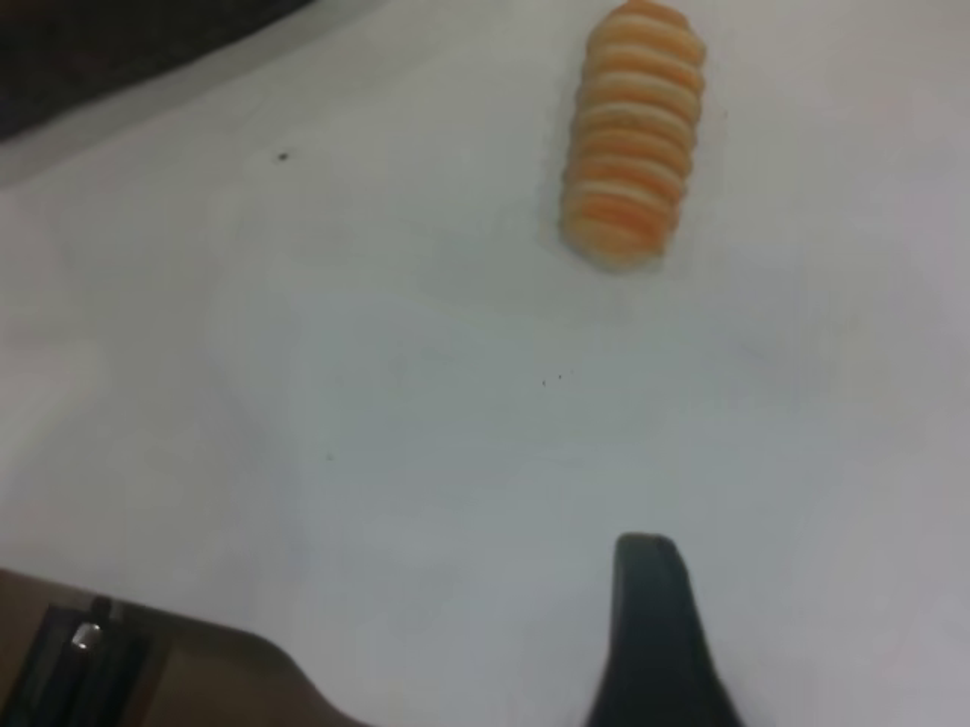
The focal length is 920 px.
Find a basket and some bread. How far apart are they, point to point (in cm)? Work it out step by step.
Basket: pixel (106, 44), depth ≈ 47.5 cm
Bread: pixel (632, 134), depth ≈ 45.6 cm
Offset in the image plane ≈ 27.0 cm
Depth offset = 47.5 - 45.6 = 1.9 cm
Straight-line distance = √(offset in the image plane² + depth offset²) = √(27.0² + 1.9²) = 27.1 cm
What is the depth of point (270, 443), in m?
0.457
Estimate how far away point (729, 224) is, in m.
0.486
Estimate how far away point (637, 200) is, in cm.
44.5
